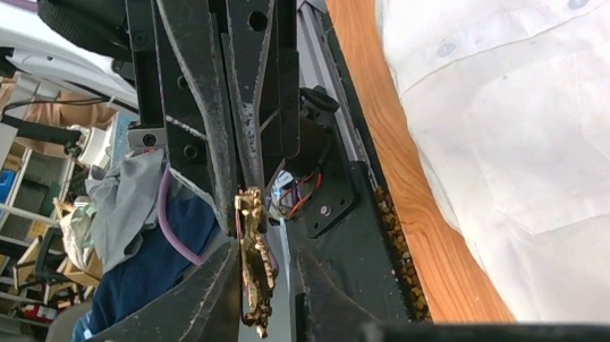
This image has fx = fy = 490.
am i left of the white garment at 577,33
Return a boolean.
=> True
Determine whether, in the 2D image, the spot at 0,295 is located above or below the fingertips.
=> Below
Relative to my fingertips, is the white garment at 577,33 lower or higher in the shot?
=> Higher
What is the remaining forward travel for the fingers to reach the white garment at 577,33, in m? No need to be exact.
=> Approximately 0.19 m
